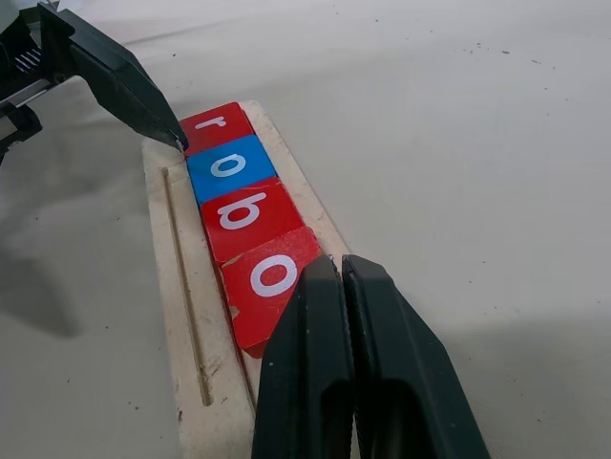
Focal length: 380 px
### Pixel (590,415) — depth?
The distance between the lens and pixel (590,415) is 8.6 cm.

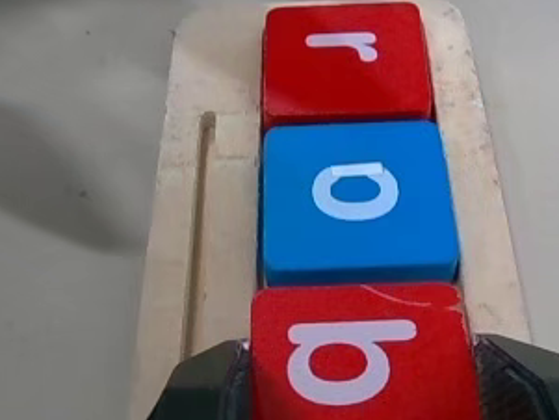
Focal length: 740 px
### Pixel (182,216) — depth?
The distance between the lens and pixel (182,216) is 13.0 cm.

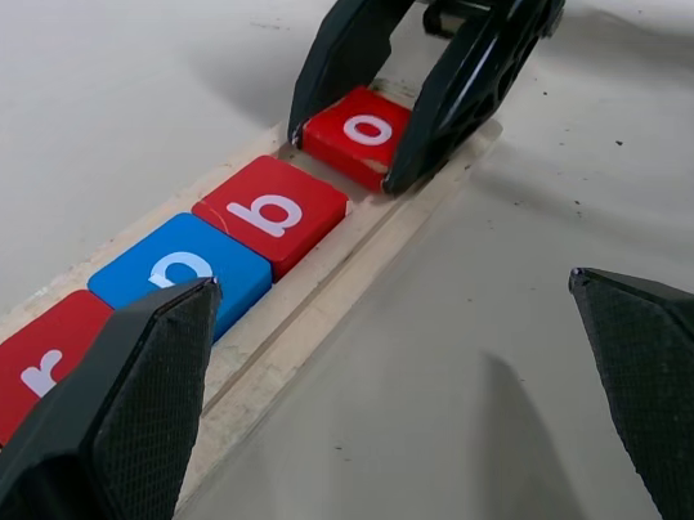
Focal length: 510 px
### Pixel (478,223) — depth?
The distance between the lens and pixel (478,223) is 15.3 cm.

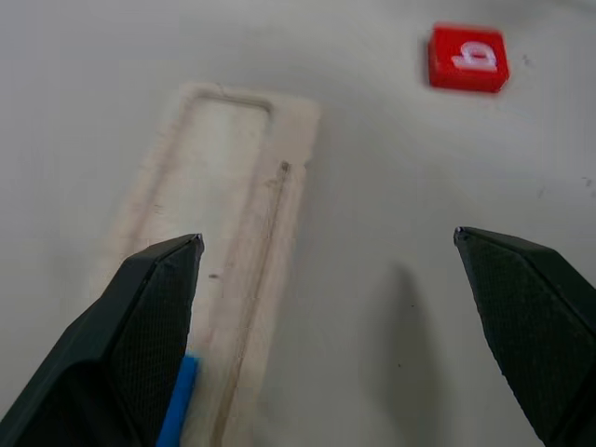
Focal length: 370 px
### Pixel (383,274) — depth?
The distance between the lens and pixel (383,274) is 12.1 cm.

